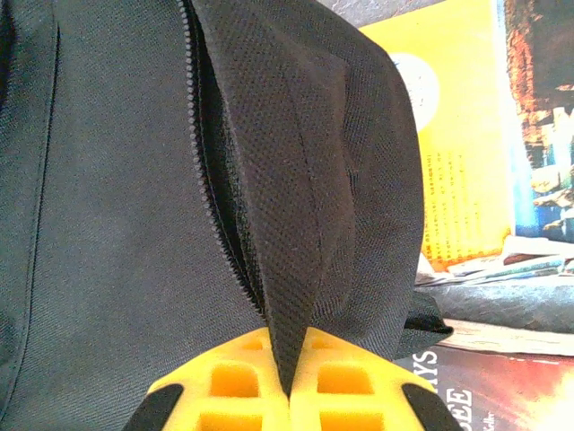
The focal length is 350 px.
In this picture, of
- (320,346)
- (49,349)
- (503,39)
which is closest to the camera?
(320,346)

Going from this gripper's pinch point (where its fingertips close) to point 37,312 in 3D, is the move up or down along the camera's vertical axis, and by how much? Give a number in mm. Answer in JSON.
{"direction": "down", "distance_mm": 24}

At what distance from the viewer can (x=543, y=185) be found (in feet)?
0.59

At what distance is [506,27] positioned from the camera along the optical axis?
0.587 feet

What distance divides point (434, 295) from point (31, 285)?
9.51 inches

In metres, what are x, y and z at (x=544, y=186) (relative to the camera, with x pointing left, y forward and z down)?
(-0.132, 0.180, -0.014)

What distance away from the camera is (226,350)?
77 millimetres

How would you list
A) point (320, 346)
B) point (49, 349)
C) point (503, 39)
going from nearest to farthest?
point (320, 346) → point (503, 39) → point (49, 349)

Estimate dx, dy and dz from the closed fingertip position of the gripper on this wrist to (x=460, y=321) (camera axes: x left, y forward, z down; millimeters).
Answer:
(-102, 117, 31)

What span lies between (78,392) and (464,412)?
0.739ft

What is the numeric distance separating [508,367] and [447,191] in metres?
0.10

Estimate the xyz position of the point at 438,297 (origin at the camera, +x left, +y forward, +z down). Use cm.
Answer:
(-9.1, 21.6, 5.3)

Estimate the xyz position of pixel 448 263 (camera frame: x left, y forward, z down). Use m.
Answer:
(-0.092, 0.203, 0.030)

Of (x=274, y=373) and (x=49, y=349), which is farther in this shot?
(x=49, y=349)

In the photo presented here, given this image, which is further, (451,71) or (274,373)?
(451,71)

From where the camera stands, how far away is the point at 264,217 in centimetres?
7.6

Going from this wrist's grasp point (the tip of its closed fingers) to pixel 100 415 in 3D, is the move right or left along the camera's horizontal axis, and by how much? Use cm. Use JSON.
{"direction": "left", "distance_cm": 9.9}

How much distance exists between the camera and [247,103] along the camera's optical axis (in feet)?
0.25

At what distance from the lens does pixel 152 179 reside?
18.3 centimetres

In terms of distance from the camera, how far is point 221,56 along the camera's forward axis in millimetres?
76

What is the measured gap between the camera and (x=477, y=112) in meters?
0.19

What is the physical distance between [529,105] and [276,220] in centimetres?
17.2

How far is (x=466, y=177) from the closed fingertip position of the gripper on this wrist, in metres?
0.15

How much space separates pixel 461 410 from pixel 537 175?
148mm

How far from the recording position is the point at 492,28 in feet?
0.59

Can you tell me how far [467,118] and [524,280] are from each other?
94 mm

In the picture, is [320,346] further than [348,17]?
No
